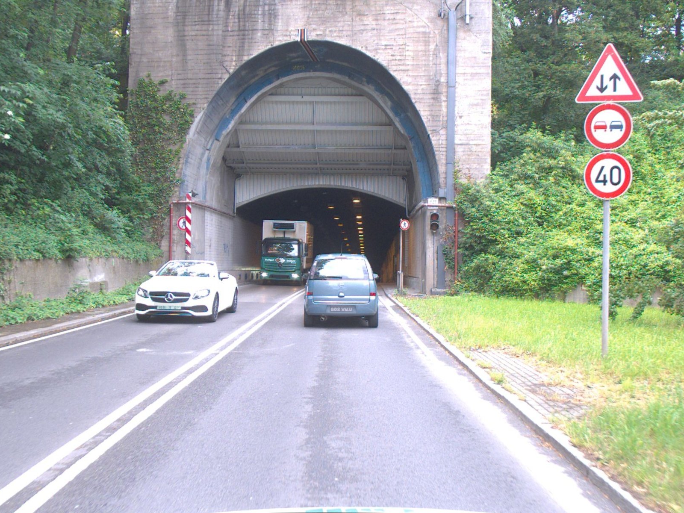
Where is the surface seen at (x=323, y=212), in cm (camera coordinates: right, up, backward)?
(-150, 340, -5573)

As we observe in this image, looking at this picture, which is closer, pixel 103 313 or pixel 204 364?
pixel 204 364

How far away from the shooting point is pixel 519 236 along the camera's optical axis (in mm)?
26568

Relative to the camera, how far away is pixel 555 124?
3226cm

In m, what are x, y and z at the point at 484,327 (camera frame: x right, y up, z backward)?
(2.85, -1.34, -13.86)

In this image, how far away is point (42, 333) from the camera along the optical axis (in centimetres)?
1294

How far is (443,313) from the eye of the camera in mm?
17484

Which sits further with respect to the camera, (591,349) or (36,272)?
(36,272)

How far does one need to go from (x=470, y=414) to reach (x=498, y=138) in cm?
2726

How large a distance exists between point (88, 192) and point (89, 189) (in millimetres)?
109

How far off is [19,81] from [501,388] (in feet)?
44.1

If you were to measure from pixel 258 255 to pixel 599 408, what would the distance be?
42.4m

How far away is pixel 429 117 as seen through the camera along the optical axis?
28.7 metres

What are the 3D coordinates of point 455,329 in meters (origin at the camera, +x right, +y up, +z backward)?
(2.27, -1.38, -13.81)

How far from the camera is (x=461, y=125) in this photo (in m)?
28.6

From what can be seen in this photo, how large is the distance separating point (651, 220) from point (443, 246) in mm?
7852

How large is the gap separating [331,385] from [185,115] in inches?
927

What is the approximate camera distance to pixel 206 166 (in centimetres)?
3222

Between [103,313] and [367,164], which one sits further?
[367,164]

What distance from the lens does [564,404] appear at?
719cm

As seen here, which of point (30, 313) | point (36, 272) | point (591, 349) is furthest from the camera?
point (36, 272)

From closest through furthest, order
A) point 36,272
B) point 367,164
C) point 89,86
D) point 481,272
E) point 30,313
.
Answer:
point 30,313 < point 36,272 < point 89,86 < point 481,272 < point 367,164

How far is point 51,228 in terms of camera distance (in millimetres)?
19931
